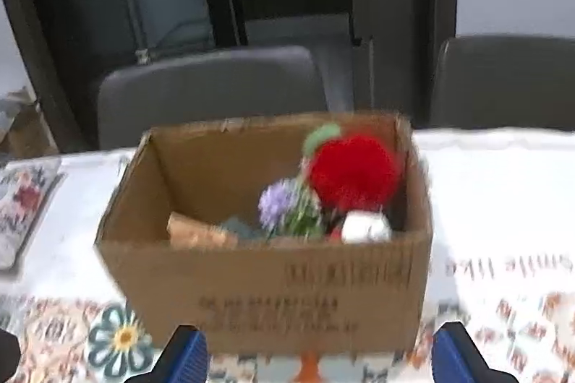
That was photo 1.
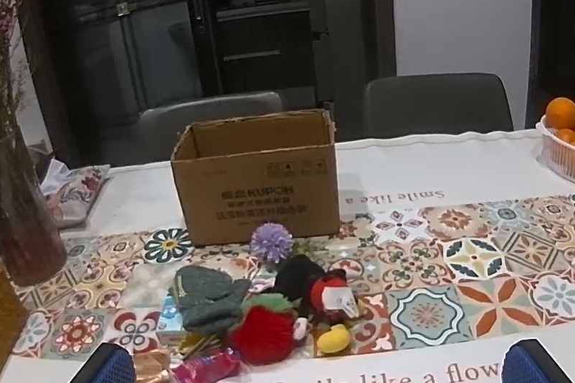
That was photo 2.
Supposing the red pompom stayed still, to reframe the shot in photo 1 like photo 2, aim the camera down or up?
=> up
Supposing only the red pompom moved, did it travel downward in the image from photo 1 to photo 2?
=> yes
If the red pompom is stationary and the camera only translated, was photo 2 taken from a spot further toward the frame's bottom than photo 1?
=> no
